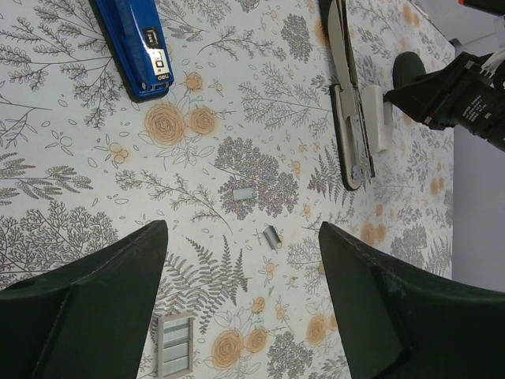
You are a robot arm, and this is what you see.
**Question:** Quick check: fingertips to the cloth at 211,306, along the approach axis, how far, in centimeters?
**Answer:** Around 3.0 centimeters to go.

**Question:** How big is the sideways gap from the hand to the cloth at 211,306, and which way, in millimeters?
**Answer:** That's 34 millimeters to the left.

